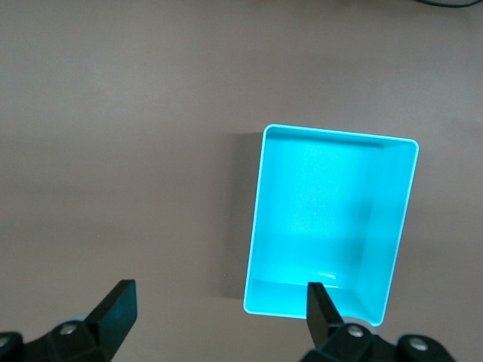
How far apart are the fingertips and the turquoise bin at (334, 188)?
Approx. 0.44 metres.
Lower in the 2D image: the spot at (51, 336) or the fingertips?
The spot at (51, 336).
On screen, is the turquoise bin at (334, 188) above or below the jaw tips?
Above.
